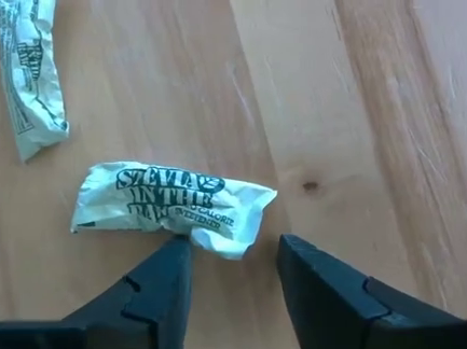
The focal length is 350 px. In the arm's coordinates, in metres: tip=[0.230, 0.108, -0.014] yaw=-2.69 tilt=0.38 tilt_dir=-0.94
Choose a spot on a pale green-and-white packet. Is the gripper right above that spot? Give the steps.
Pale green-and-white packet: at (137, 195)
Spot straight below the gripper: (243, 251)
Error right in the image ≈ -0.031 m
Error up in the image ≈ 0.017 m
Image right, in the arm's axes = (cos(yaw), sin(yaw)) = (cos(-2.69), sin(-2.69)) = (-0.900, -0.436)
Image up, in the arm's axes = (-sin(yaw), cos(yaw)) = (0.436, -0.900)
Move = error right × image right + error up × image up = -0.031 × (-0.900, -0.436) + 0.017 × (0.436, -0.900) = (0.035, -0.002) m
Goal = tip + move = (0.230, 0.108) + (0.035, -0.002) = (0.265, 0.106) m
Distance to move = √(0.035² + (-0.002)²) = 0.035 m
Lined up (within 0.02 m)? 0.035 ≥ 0.02, so no
